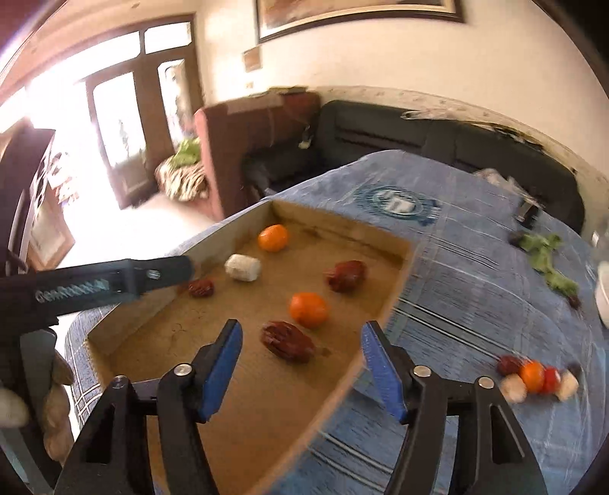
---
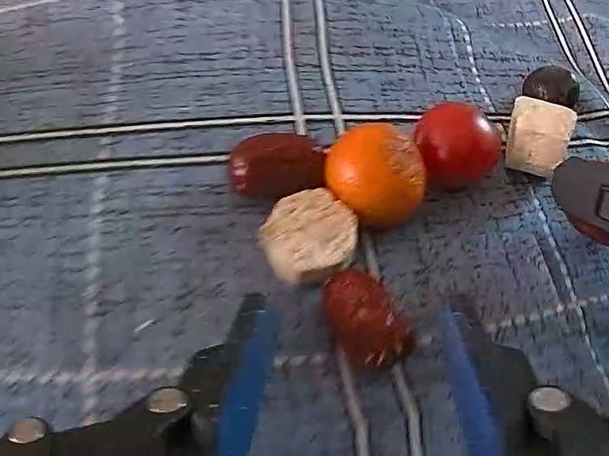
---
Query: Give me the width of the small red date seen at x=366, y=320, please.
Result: Roughly 1.9 cm.
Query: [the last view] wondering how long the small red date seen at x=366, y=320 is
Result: I'd guess 2.9 cm.
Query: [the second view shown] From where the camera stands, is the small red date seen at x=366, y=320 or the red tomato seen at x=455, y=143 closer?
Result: Going with the small red date.
